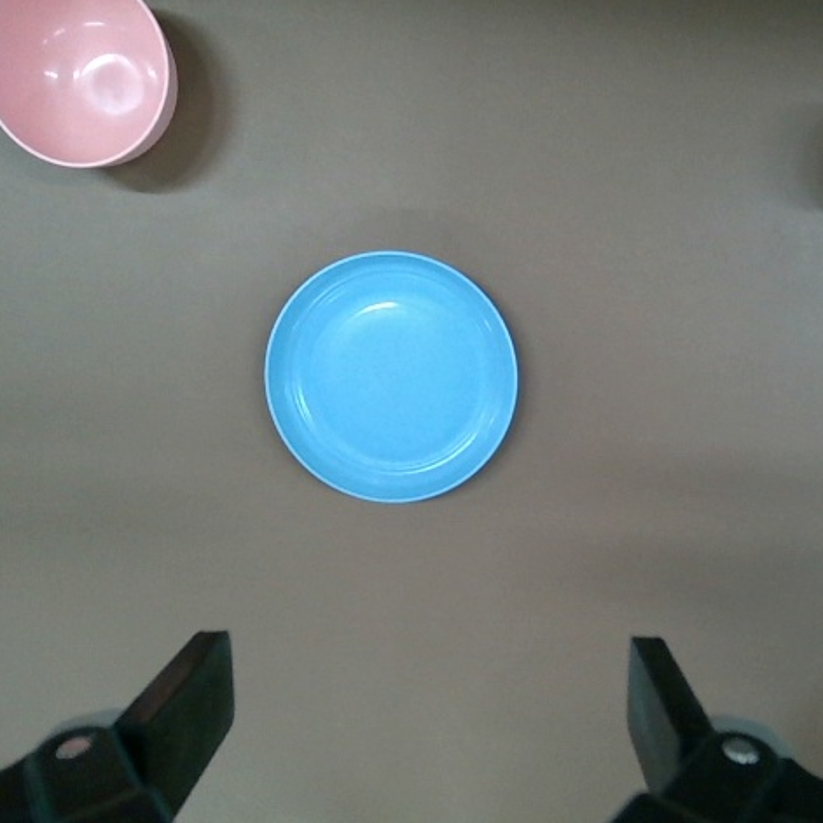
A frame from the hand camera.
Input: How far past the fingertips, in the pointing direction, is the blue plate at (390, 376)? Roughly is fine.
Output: 0.39 m.
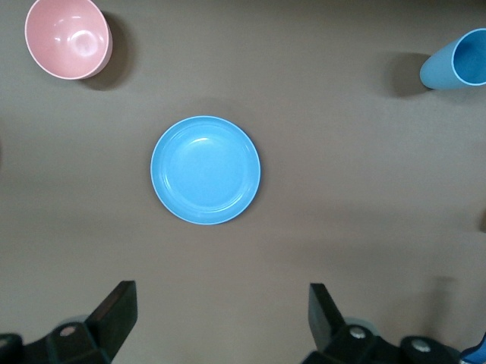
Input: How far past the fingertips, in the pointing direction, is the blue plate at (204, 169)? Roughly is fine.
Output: 0.39 m.
